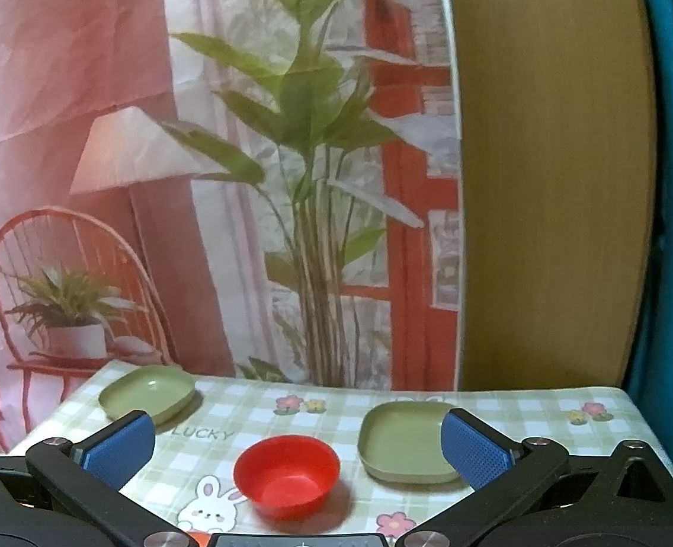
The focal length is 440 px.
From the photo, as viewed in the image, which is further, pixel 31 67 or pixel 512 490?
pixel 31 67

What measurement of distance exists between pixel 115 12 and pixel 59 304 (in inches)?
22.25

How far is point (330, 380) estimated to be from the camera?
0.760 m

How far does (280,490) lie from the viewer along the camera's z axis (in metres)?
0.472

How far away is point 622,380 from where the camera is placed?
647mm

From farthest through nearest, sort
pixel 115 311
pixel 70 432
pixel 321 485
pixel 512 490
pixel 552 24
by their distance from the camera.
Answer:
pixel 115 311, pixel 70 432, pixel 552 24, pixel 321 485, pixel 512 490

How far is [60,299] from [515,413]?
33.18 inches

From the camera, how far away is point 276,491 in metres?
0.470

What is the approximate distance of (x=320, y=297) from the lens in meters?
0.702

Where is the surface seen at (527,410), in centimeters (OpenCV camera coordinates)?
(29.0, 19.9, 59.8)

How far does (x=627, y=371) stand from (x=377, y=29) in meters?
0.682

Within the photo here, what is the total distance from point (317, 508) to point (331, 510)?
0.065 ft

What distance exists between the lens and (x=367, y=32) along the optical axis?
0.549 metres

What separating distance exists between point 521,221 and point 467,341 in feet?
0.686

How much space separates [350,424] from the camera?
60.4 centimetres

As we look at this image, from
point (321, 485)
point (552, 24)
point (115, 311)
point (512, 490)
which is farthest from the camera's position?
point (115, 311)

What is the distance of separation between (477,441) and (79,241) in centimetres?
78.2

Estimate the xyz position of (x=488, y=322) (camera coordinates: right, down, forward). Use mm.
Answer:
(243, 74, 675)

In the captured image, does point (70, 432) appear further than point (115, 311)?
No

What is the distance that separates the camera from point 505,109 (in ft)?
1.876

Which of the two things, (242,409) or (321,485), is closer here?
(321,485)

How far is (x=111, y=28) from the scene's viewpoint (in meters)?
0.559

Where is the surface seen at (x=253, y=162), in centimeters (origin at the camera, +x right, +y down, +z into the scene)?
(-11.9, -16.4, 63.0)
